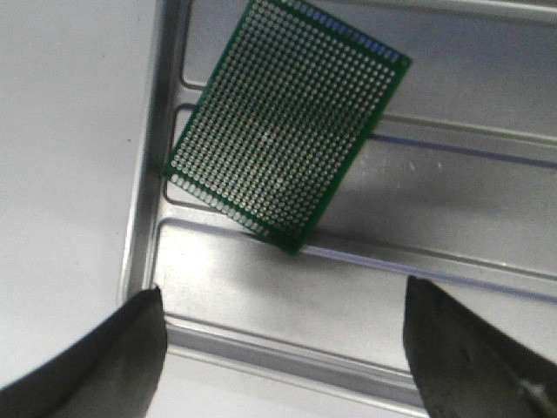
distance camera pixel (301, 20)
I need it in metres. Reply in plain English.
The z-distance from the camera to pixel (301, 20) is 0.153 metres.
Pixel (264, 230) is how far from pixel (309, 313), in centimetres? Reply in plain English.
The actual distance between pixel (309, 313) and pixel (264, 230) is close to 3.6 centimetres.
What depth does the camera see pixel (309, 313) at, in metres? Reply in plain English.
Seen from the camera, pixel (309, 313) lies at a depth of 0.162 metres.
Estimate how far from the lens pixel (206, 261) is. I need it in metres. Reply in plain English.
Pixel (206, 261) is at a depth of 0.168 metres.
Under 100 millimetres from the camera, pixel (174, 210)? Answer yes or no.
No.
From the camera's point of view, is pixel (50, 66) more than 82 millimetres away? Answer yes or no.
Yes.
